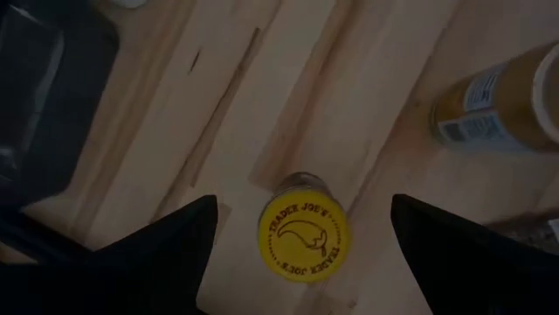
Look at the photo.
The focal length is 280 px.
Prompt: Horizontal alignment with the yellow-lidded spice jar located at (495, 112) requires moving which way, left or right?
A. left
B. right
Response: B. right

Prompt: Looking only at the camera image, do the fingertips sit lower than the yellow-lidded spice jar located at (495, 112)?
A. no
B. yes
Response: B. yes

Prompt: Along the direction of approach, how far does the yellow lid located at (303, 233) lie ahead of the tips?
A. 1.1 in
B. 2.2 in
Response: A. 1.1 in

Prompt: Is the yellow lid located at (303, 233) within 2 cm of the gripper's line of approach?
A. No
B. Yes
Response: A. No

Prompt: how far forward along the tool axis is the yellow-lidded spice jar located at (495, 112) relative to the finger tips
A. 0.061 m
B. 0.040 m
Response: A. 0.061 m

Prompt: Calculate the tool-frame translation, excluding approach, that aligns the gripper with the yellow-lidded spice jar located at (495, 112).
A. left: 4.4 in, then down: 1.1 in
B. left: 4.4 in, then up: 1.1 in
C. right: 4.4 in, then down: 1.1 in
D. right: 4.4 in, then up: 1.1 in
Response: D. right: 4.4 in, then up: 1.1 in

